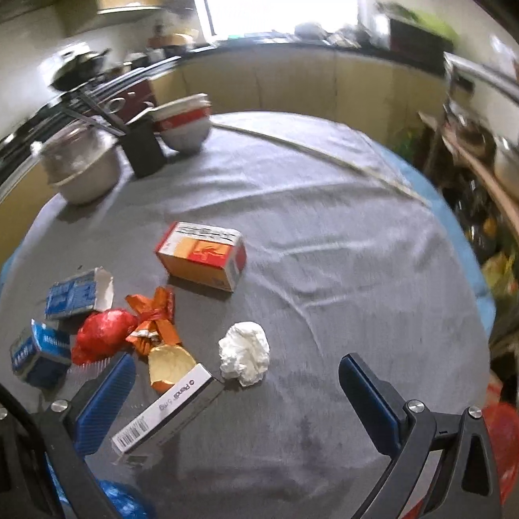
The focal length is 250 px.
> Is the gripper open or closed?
Open
> The crumpled white tissue at (245, 353) — how wide is it in reality?
I'd estimate 0.041 m.
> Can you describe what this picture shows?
Two gripper fingers reach over a table covered in grey cloth, with small boxes, crumpled wrappers and a white wad on it, and bowls and a kitchen counter behind.
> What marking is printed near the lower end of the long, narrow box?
A black barcode
